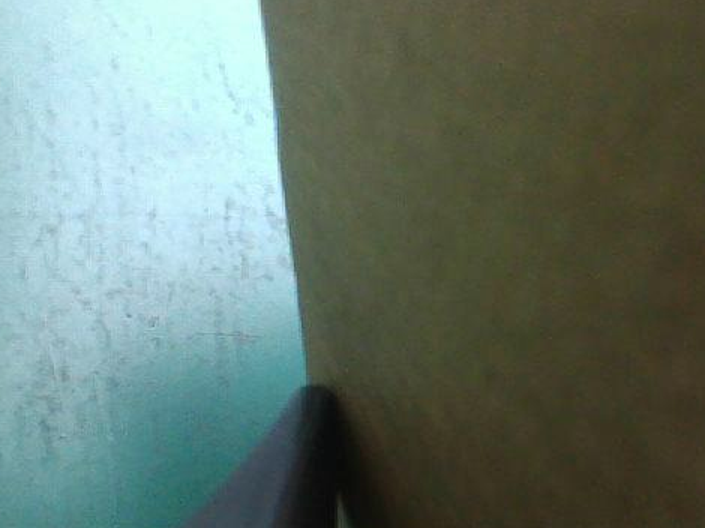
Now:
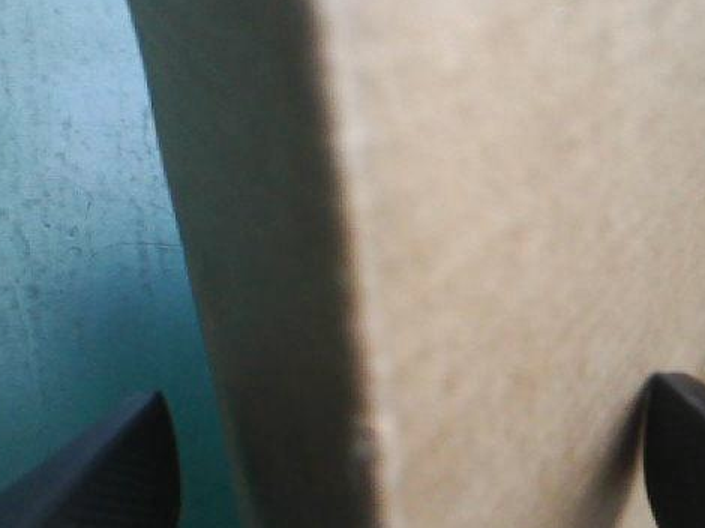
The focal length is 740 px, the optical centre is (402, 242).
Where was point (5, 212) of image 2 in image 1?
[88, 302]
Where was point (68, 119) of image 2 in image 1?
[153, 209]
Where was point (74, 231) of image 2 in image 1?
[155, 322]
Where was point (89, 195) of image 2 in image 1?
[170, 285]
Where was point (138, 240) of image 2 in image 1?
[217, 331]
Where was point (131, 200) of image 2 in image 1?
[211, 290]
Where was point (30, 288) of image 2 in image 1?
[110, 380]
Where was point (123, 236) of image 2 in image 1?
[202, 326]
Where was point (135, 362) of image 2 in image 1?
[209, 458]
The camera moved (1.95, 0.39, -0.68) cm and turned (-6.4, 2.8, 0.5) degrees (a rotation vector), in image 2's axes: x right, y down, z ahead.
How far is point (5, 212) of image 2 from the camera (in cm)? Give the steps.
Match in image 1: (88, 302)
Lens distortion: small
Corrected for the turn = (88, 302) rotated by (6.4, -2.8, -0.5) degrees = (46, 223)
Disparity in x = 46 − 5 = 41 px
Pixels from centre = 46 − 402 = -356 px
Depth = (focal length × move right − pixels from centre × move ahead) ÷ disparity = (740 × 1.95 − (-356) × (-0.68)) ÷ 41 = (1443 − 242.08) ÷ 41 = 1200.92 ÷ 41 = 29.3 cm
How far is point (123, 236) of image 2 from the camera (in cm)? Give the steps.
Match in image 1: (202, 326)
Lens distortion: small
Corrected for the turn = (202, 326) rotated by (6.4, -2.8, -0.5) degrees = (164, 245)
Disparity in x = 164 − 123 = 41 px
Pixels from centre = 164 − 402 = -238 px
Depth = (focal length × move right − pixels from centre × move ahead) ÷ disparity = (740 × 1.95 − (-238) × (-0.68)) ÷ 41 = (1443 − 161.84) ÷ 41 = 1281.16 ÷ 41 = 31.2 cm
